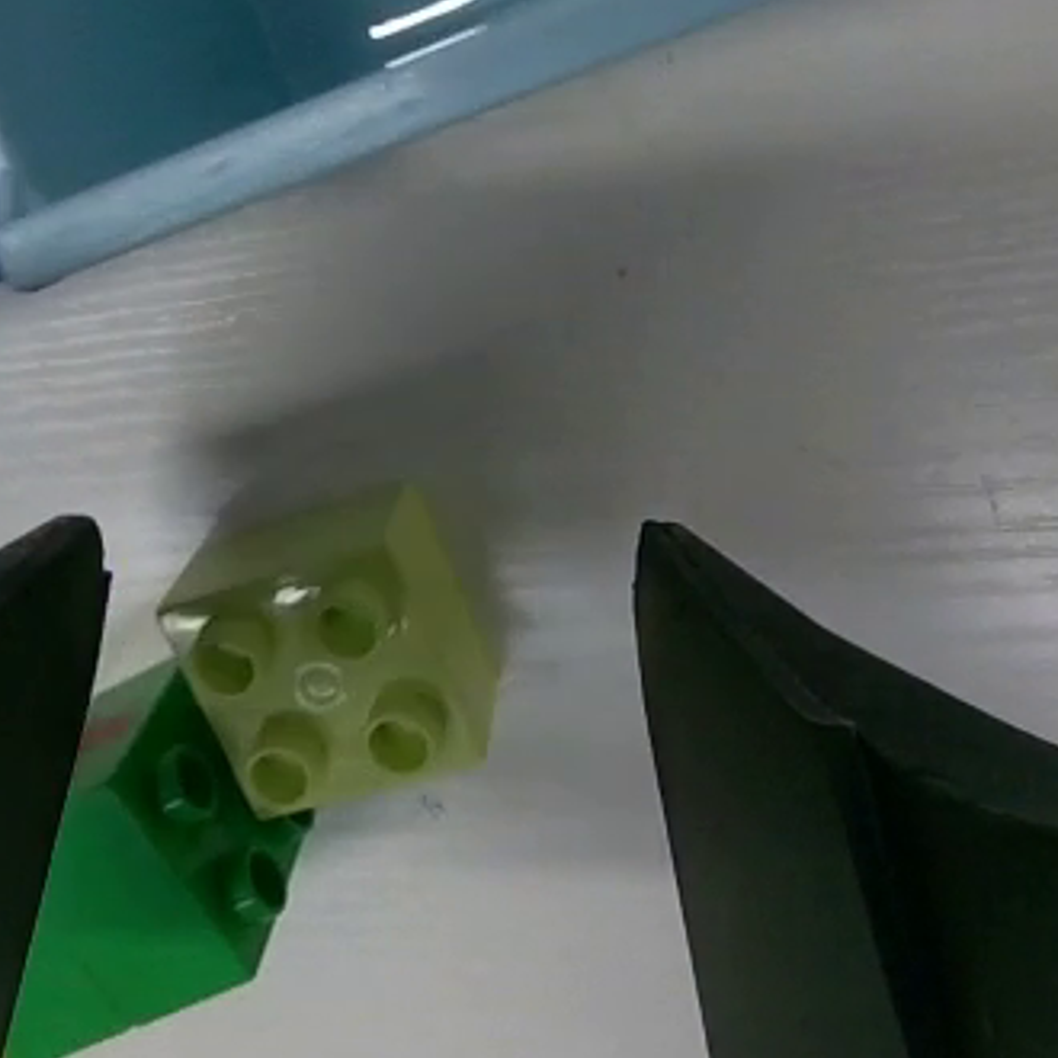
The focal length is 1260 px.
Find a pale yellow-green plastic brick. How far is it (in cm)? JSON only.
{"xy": [325, 655], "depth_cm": 14.8}
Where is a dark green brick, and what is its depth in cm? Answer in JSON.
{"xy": [136, 921], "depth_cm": 15.0}
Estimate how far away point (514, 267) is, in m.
0.151
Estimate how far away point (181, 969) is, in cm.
15.2
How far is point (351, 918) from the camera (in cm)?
18.4
